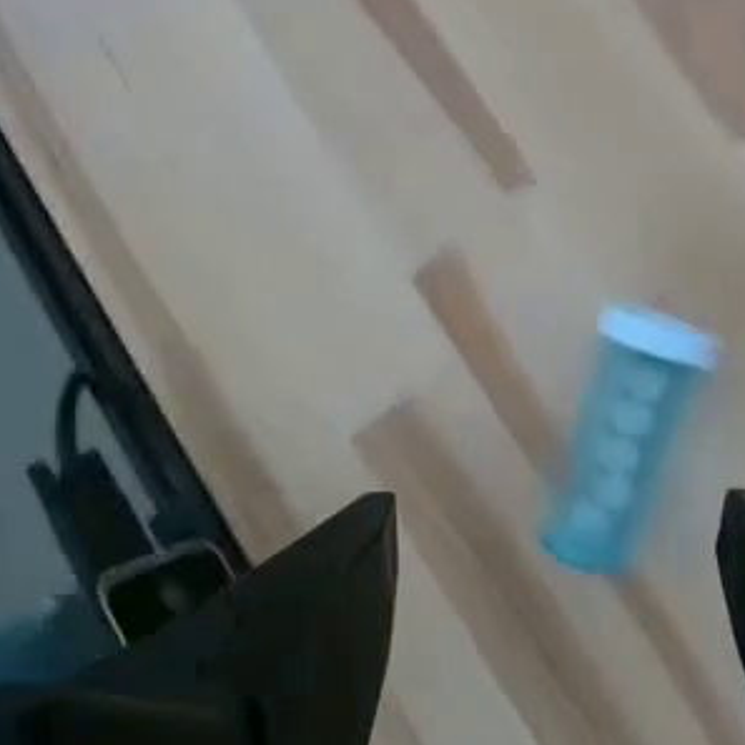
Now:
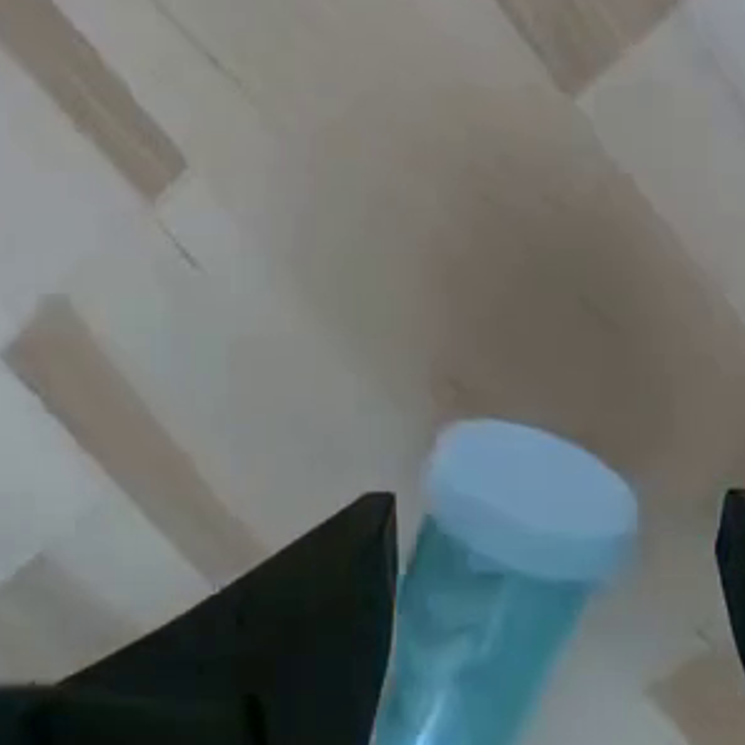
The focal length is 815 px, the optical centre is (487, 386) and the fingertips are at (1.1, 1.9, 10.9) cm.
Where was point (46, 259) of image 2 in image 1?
[444, 220]
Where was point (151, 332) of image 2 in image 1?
[499, 265]
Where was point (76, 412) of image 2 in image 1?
[446, 311]
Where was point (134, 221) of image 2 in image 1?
[497, 204]
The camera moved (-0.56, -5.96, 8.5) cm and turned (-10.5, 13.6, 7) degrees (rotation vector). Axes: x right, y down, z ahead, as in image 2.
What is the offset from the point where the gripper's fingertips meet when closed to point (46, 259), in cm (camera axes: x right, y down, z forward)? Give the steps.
In image 1: (444, 220)
Lens distortion: small
With the camera's turn undone = (444, 220) rotated by (10.5, -13.6, -7) degrees = (203, 64)
Disparity in y = 64 - 259 = -195 px
Pixels from centre = 64 - 386 = -322 px
Depth = (focal length * move down - pixels from centre * move ahead) / disparity = (815 * (-5.96) - (-322) * 8.5) / (-195) = (-4857.4 - (-2737)) / (-195) = -2120.4 / (-195) = 10.9 cm
Right of the camera = (x - centre x) * depth / focal length = (46 - 487) * 10.9 / 815 = -5.9 cm
Down from the camera = (y - centre y) * depth / focal length = (259 - 386) * 10.9 / 815 = -1.7 cm
From the fingertips = (right, down, depth) - fingertips = (-5.9, -1.7, 10.9) - (1.1, 1.9, 10.9) = (-7.0, -3.6, 0.0) cm
Would closing now pinch that exact spot? no
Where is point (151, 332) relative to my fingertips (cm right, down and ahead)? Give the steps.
In image 1: (499, 265)
Lens distortion: small
With the camera's turn undone = (499, 265) rotated by (10.5, -13.6, -7) degrees = (272, 112)
Disparity in y = 112 - 332 = -220 px
Pixels from centre = 112 - 386 = -274 px
Depth = (focal length * move down - pixels from centre * move ahead) / disparity = (815 * (-5.96) - (-274) * 8.5) / (-220) = (-4857.4 - (-2329)) / (-220) = -2528.4 / (-220) = 11.5 cm
Right of the camera = (x - centre x) * depth / focal length = (151 - 487) * 11.5 / 815 = -4.7 cm
Down from the camera = (y - centre y) * depth / focal length = (332 - 386) * 11.5 / 815 = -0.8 cm
From the fingertips = (right, down, depth) - fingertips = (-4.7, -0.8, 11.5) - (1.1, 1.9, 10.9) = (-5.8, -2.7, 0.6) cm
Would closing now pinch that exact spot? no
